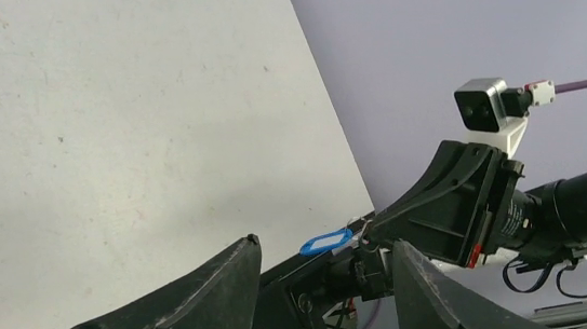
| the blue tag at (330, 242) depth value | 31.7 centimetres |
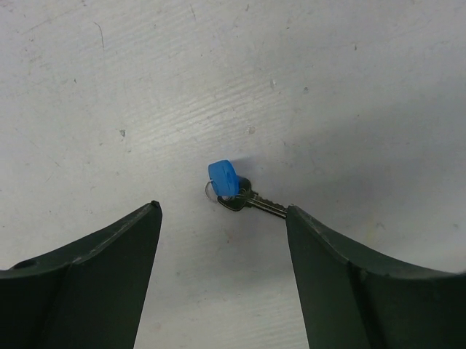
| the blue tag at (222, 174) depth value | 17.4 centimetres |
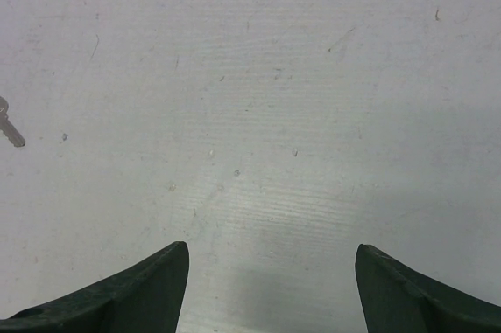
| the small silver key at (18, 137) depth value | 25.1 centimetres |
